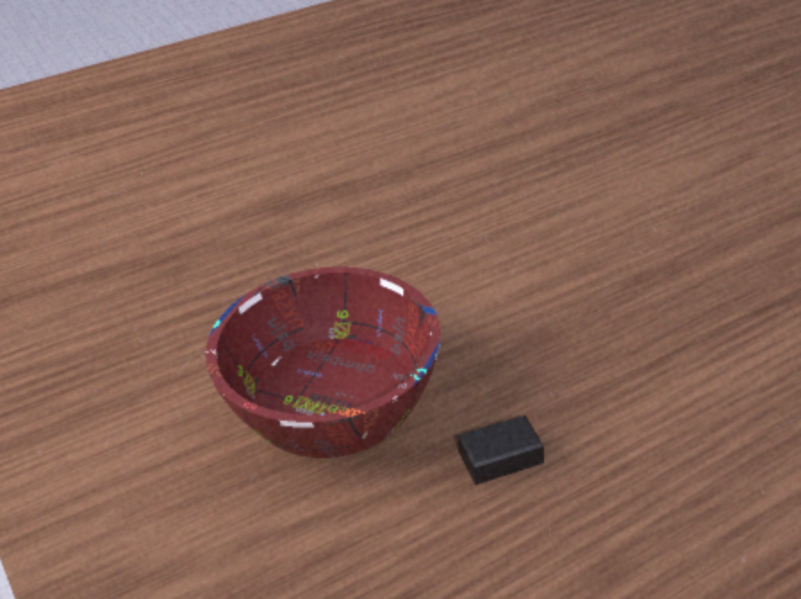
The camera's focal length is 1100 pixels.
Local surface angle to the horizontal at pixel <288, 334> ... 65 degrees
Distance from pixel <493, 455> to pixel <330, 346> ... 12.0 cm
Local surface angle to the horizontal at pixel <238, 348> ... 71 degrees
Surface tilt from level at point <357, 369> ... 0 degrees
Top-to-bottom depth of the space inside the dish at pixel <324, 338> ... 3.4 cm
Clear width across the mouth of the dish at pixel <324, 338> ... 10.0 cm
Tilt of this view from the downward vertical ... 51 degrees
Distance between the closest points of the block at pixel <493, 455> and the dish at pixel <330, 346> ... 2.6 cm
